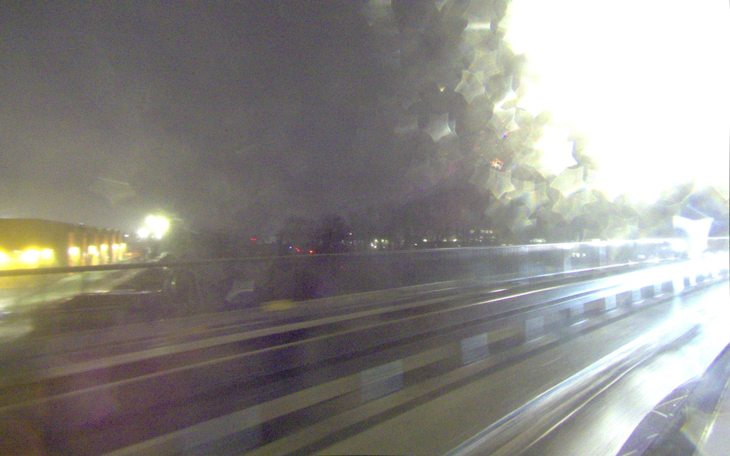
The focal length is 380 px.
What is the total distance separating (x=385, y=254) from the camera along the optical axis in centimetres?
703

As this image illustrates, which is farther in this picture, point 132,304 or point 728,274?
point 132,304

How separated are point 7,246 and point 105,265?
88604mm

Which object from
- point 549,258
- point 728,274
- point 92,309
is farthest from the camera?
point 92,309

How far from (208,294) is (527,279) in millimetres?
66115

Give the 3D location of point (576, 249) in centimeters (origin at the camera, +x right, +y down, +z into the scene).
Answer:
(674, 77, 1179)

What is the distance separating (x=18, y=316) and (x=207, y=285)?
34154 mm

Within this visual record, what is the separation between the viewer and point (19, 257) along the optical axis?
68930 millimetres

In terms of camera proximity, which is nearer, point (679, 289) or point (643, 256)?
point (679, 289)

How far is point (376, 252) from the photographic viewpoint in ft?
22.3

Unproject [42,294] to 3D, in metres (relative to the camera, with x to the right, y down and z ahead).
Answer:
(-3.20, 0.69, 3.80)

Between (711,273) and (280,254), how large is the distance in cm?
1347

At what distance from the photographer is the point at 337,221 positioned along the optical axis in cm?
5584

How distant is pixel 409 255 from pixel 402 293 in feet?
204

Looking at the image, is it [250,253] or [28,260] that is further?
[28,260]

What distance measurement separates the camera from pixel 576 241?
11674mm

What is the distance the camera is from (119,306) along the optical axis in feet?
119

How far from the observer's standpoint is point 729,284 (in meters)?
9.46

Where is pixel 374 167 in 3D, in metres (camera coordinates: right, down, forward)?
(0.09, -0.32, 2.26)

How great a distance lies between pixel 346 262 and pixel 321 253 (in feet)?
1.66

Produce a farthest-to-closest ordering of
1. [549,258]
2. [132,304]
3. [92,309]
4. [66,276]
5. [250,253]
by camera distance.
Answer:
[132,304] → [92,309] → [549,258] → [250,253] → [66,276]

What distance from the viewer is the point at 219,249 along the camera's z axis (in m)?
60.0

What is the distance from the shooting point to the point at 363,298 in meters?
59.9
